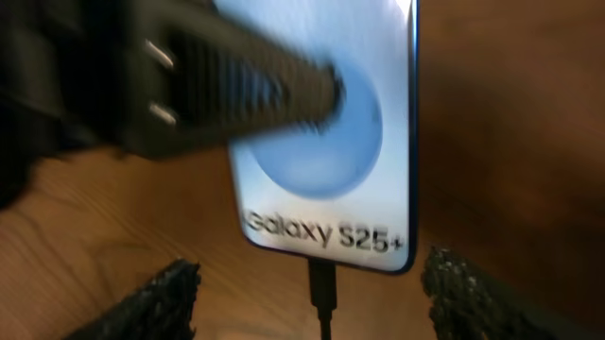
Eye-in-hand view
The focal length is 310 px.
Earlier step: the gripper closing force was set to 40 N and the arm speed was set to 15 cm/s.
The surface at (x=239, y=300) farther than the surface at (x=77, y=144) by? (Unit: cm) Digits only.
20
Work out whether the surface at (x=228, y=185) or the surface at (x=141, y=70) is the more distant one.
surface at (x=228, y=185)
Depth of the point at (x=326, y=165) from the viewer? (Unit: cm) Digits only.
10
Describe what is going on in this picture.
A phone-shaped device with a light front and a large blue circle is seen close up, with a black cable running from its bottom edge. A dark mechanical part reaches in front of it from the upper left, and two dark, rough-textured tips show near the bottom corners. The background is a blurry brown surface that looks like wood.
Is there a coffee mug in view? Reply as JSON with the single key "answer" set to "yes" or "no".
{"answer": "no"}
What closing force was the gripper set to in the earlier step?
The gripper closing force was set to 40 N.
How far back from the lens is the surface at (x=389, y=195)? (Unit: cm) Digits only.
10
